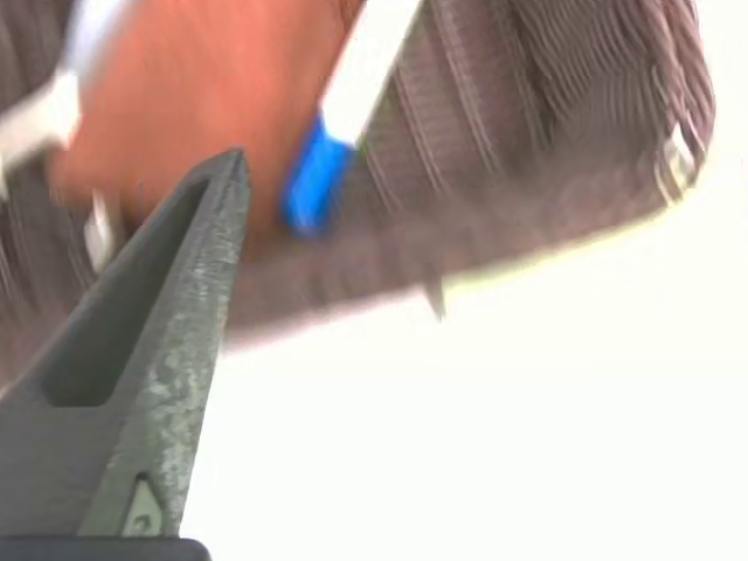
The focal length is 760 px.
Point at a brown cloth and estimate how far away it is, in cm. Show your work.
Pixel: (226, 47)
Opposite edges: (129, 14), (324, 86)
Size in pixels = √((324 − 129)² + (86 − 14)²) = 208 px
Actual size ≈ 6.9 cm
Depth = focal length × actual size ÷ size in pixels = 760 × 6.9 ÷ 208 = 25.2 cm
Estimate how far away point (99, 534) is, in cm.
6.3
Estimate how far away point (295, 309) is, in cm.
20.6
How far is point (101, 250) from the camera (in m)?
0.303
